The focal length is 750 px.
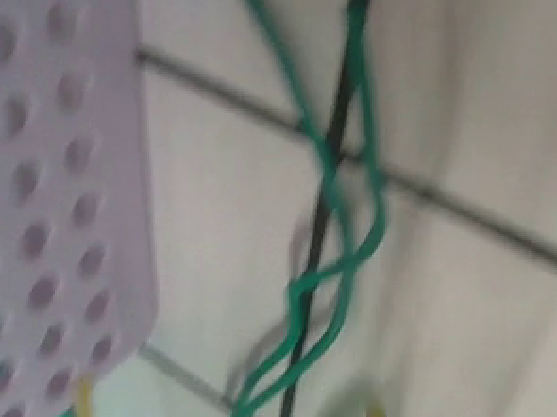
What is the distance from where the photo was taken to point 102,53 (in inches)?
6.51

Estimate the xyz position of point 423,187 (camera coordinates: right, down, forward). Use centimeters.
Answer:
(2.9, -0.4, 14.5)

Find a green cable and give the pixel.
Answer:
(344,242)

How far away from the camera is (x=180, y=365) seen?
228 millimetres

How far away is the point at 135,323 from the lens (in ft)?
0.696

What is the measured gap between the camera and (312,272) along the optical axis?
0.573ft

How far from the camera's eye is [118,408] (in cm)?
26.5

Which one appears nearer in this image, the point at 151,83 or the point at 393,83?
the point at 393,83

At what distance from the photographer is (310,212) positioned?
0.167 meters

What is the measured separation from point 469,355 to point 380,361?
0.025m

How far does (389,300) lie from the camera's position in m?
0.163

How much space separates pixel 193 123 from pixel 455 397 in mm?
87

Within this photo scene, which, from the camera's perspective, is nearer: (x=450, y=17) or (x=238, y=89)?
(x=450, y=17)

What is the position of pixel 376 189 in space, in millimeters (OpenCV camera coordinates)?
(20, -4, 152)

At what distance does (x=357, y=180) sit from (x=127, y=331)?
0.089 m

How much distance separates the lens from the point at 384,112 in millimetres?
144

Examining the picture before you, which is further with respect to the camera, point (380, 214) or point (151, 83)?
point (151, 83)

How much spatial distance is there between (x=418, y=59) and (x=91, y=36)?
6.9 centimetres
